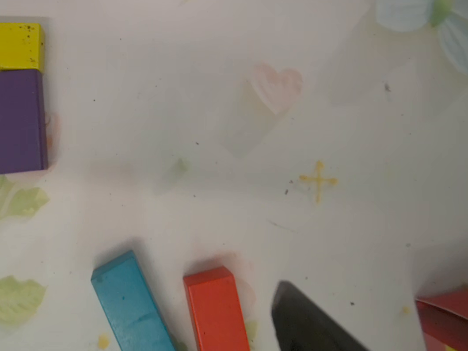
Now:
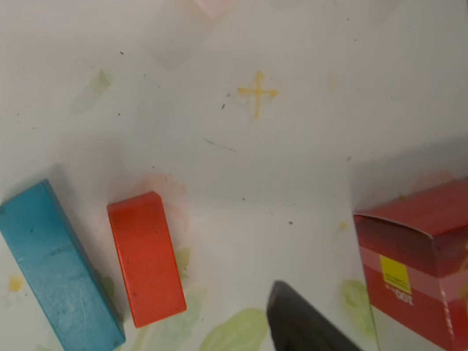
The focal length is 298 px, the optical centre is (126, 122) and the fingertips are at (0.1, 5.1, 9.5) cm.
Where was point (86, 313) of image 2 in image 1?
out of view
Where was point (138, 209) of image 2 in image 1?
[211, 282]
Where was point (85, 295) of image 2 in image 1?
out of view
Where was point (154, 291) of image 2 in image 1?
out of view
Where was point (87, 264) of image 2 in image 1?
[167, 330]
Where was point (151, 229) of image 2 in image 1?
[223, 301]
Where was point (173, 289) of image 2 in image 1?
out of view
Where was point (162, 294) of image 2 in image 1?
out of view
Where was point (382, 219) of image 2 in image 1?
[446, 310]
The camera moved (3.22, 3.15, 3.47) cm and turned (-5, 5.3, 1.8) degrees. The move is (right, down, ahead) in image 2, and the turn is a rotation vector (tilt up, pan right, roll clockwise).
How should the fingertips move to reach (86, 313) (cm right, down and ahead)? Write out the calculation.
Same point in image 1: out of view, so can't triangulate
Depth ≈ 15.4 cm
Right of the camera ≈ -2.0 cm
Down from the camera ≈ 9.2 cm
From the fingertips = (right, down, depth) - fingertips = (-2.0, 9.2, 15.4) - (0.1, 5.1, 9.5) = (-2.1, 4.1, 5.9) cm
Would the fingertips close on that exact spot? no
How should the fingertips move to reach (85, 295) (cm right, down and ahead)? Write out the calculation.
Same point in image 1: out of view, so can't triangulate
Depth ≈ 15.3 cm
Right of the camera ≈ -2.1 cm
Down from the camera ≈ 8.3 cm
From the fingertips = (right, down, depth) - fingertips = (-2.1, 8.3, 15.3) - (0.1, 5.1, 9.5) = (-2.2, 3.2, 5.8) cm
Would the fingertips close on that exact spot? no
